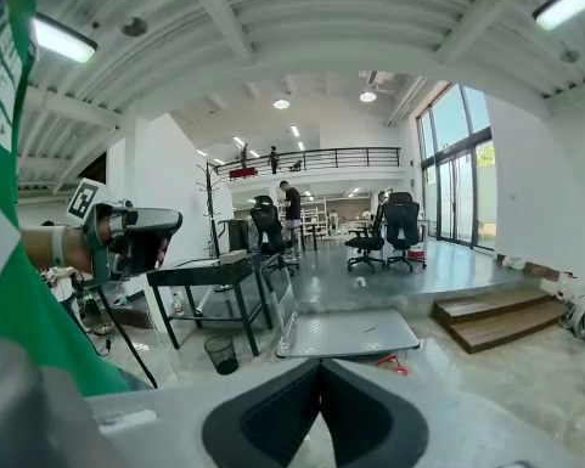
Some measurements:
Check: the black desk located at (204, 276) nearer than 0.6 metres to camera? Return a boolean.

False

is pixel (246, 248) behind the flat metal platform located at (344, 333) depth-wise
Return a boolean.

True

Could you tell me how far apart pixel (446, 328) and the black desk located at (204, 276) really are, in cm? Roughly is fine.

222

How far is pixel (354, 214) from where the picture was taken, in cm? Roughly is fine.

774

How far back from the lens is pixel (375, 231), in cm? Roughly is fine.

255

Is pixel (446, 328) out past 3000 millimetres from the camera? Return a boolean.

False

